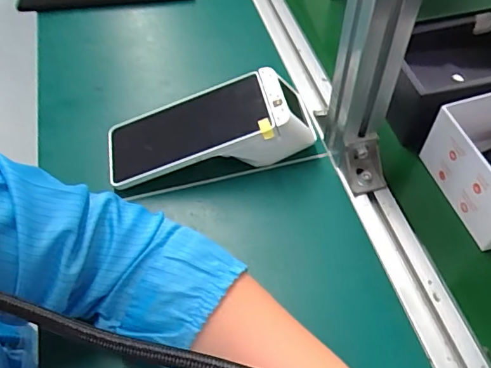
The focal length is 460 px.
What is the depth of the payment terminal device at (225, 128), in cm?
46.4
